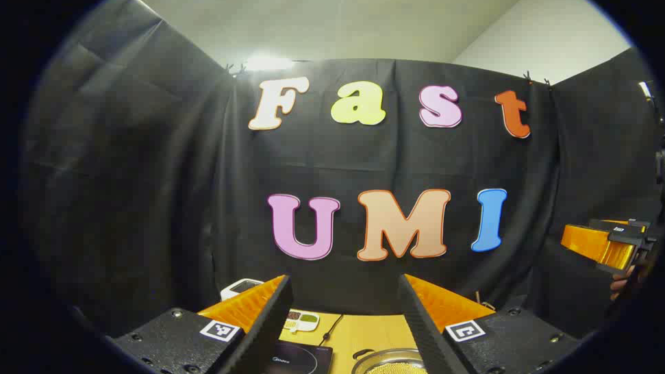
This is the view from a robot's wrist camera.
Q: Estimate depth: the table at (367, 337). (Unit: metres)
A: Roughly 0.609 metres.
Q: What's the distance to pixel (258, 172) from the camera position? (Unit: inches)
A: Roughly 35.9 inches.
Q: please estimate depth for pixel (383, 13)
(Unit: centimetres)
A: Roughly 135.6 centimetres.
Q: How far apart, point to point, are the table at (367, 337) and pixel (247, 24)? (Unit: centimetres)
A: Roughly 286.6 centimetres.
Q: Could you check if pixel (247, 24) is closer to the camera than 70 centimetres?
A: Nope.
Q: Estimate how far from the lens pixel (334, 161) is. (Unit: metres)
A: Roughly 0.851 metres.
